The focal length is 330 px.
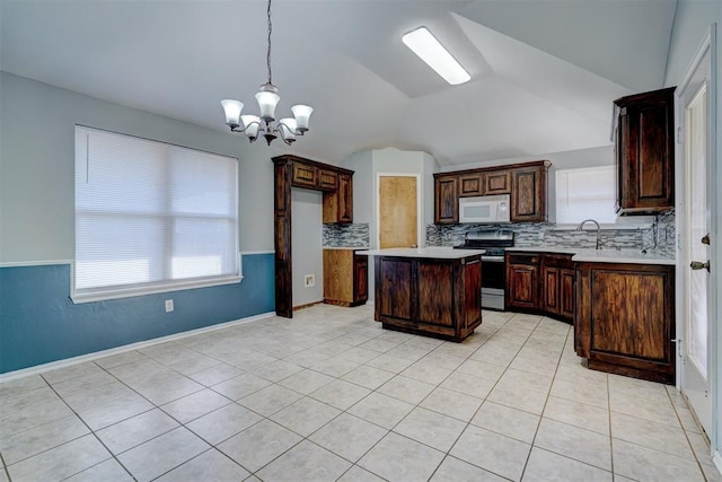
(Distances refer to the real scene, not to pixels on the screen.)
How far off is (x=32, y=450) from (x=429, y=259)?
3.13 m

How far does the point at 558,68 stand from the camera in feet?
10.1

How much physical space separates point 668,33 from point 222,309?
486 centimetres

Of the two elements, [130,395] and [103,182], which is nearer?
[130,395]

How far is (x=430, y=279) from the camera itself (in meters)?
3.50

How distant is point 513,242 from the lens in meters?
5.25

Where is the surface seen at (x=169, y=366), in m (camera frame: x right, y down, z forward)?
(-1.65, 1.08, 2.86)

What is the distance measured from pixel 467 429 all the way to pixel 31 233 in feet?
11.8

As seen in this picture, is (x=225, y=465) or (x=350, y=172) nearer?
(x=225, y=465)

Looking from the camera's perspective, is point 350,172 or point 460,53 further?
point 350,172

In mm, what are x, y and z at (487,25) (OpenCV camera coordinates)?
(1083, -1838, 2834)

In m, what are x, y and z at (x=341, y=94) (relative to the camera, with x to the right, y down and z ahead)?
(-0.25, -1.84, 4.16)

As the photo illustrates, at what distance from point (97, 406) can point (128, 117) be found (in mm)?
2640

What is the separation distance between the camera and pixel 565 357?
299 centimetres

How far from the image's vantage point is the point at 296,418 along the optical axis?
2.01 metres

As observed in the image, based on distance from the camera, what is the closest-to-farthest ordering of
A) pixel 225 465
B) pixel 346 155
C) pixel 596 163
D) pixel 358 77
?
pixel 225 465 < pixel 358 77 < pixel 596 163 < pixel 346 155

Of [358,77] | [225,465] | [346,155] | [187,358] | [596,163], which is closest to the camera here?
[225,465]

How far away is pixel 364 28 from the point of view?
10.2 feet

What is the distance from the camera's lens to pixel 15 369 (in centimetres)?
264

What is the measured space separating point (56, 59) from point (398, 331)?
156 inches

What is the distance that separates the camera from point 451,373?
266cm

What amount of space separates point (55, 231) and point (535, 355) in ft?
14.4

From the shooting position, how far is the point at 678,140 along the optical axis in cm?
224
